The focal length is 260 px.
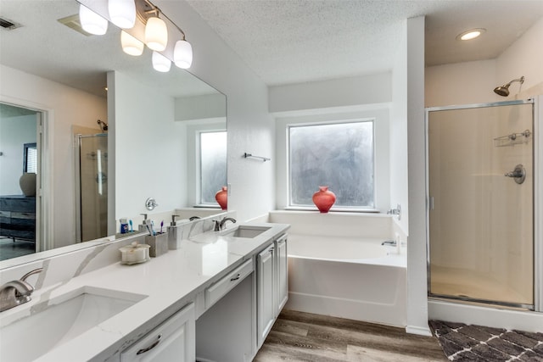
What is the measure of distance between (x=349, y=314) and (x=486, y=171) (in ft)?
6.16

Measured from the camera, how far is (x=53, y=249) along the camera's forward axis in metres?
1.07

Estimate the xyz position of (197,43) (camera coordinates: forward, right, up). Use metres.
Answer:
(1.99, -0.57, 1.06)

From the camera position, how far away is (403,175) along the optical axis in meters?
2.34

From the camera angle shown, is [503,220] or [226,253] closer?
[226,253]

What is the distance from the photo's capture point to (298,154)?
152 inches

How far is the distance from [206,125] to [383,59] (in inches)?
78.4

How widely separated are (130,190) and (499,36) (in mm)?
3283

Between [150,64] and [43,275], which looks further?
[150,64]

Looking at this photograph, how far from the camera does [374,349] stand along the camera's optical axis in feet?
6.04

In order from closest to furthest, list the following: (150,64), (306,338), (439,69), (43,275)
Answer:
(43,275) < (150,64) < (306,338) < (439,69)

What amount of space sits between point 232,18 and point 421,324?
9.26 feet

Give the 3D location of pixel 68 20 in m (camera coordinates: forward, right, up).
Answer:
(1.12, -0.88, 0.69)

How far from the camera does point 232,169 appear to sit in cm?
247

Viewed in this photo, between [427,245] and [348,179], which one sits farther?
[348,179]

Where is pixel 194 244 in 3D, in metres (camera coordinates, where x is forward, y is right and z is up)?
(1.68, -0.50, -0.41)

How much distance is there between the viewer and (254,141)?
3.02 m

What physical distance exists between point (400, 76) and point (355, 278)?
1928 millimetres

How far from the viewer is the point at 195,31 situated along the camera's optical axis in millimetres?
1967

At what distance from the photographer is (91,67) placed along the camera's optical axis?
4.06 ft

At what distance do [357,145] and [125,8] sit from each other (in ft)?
9.99

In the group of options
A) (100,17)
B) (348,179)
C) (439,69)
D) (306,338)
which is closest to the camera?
(100,17)

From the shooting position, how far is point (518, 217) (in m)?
2.30
